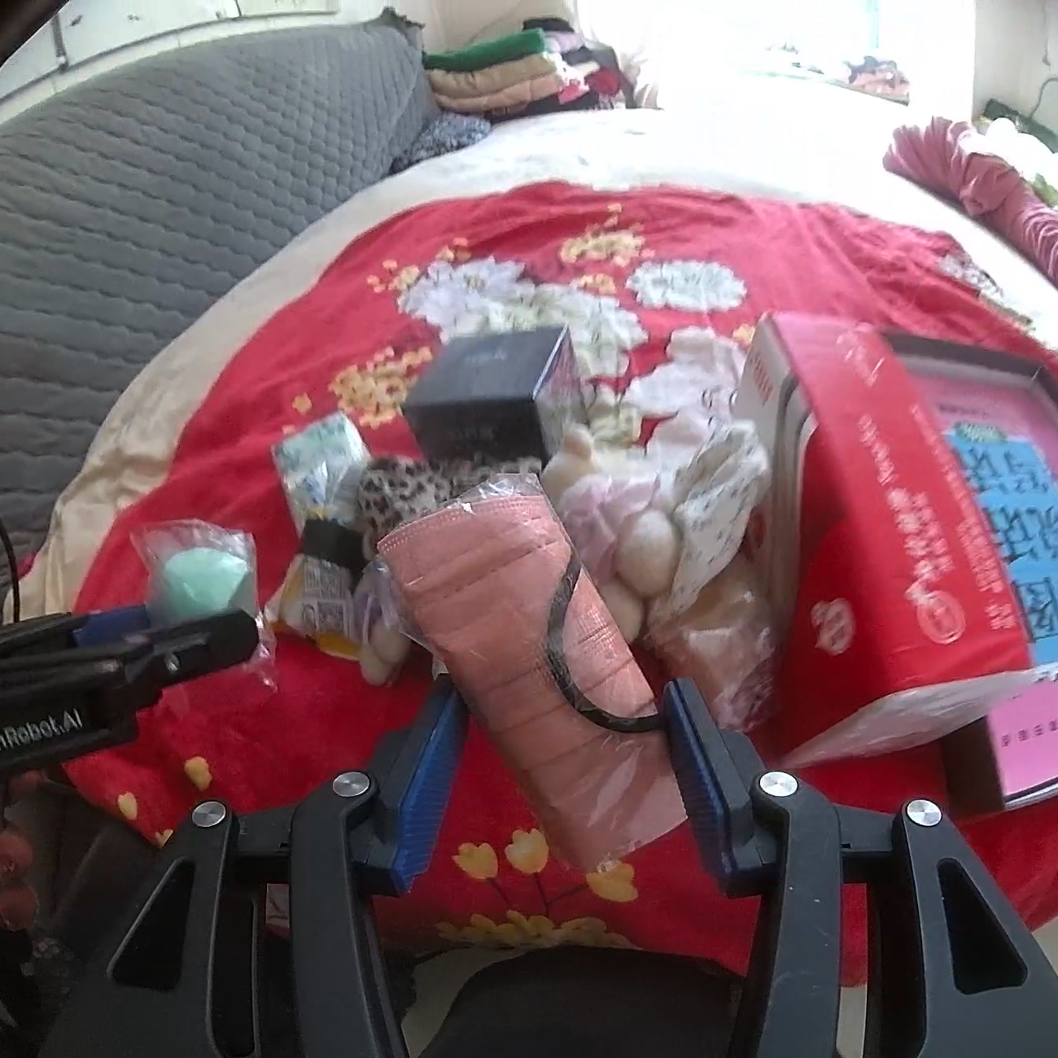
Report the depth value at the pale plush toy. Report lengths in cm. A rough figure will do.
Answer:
17 cm or so.
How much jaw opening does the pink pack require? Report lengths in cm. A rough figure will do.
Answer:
Just about 4 cm.
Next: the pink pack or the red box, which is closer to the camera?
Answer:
The pink pack, it seems.
